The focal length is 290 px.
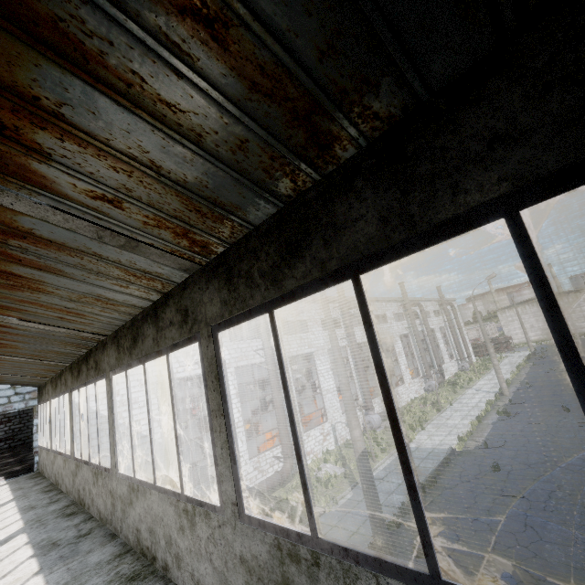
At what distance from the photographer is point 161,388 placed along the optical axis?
31359 millimetres

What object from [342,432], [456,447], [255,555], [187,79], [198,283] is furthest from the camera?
[342,432]

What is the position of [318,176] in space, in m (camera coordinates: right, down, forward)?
(0.16, -0.70, 1.76)

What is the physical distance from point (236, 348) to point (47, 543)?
524 inches

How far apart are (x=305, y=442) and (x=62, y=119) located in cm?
2095

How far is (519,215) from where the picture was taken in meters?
1.09

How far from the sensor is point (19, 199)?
1.93 metres

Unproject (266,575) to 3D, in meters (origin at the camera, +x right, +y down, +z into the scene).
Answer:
(-0.18, 1.95, 2.02)

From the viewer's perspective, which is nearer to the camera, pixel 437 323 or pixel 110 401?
pixel 110 401

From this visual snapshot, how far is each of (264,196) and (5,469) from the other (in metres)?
17.9

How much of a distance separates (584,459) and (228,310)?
58.8ft

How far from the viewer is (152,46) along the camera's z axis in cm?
117

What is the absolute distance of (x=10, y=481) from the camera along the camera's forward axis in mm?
9758

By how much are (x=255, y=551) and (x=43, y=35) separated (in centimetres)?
310

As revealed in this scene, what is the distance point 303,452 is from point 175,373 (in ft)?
48.0

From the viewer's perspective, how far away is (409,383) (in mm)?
31641

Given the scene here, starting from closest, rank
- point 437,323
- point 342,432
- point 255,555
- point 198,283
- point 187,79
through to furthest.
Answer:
point 187,79
point 255,555
point 198,283
point 342,432
point 437,323

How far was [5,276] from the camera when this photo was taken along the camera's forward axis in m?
2.97

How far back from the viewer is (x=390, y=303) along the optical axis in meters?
34.4

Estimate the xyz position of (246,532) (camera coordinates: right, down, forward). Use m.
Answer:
(-0.34, 1.79, 2.18)

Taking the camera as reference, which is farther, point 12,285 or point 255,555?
point 12,285

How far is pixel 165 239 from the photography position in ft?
7.71

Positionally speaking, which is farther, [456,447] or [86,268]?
[456,447]
